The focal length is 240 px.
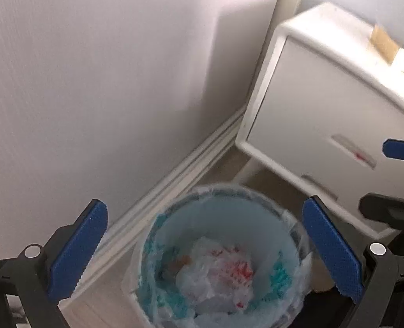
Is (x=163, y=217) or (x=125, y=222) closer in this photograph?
(x=163, y=217)

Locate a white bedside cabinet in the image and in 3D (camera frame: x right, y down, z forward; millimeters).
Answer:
(343,114), at (199, -65, 293)

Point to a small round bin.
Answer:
[284,320]

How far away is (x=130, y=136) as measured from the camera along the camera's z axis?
37.7 centimetres

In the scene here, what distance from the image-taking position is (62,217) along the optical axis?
0.352 meters

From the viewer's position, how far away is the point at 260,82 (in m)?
0.351

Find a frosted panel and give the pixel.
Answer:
(70, 36)

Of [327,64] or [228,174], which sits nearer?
[327,64]

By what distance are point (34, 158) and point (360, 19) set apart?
2.323 feet

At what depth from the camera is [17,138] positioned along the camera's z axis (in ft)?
0.675

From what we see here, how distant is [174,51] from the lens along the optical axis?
32.3 cm

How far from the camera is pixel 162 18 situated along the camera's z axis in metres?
0.259

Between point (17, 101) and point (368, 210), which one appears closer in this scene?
point (368, 210)

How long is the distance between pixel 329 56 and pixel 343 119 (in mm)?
95

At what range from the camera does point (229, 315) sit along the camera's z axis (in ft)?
1.204

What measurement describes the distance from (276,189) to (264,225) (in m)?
0.391

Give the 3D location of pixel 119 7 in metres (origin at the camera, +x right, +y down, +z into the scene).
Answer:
(-0.088, -0.159, 0.202)

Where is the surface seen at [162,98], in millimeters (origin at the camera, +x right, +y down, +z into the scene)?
(-65, -105, 380)

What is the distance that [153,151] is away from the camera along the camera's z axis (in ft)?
1.528

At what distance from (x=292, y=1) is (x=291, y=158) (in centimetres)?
40.6

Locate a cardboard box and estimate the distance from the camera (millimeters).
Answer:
(386, 44), 273 millimeters
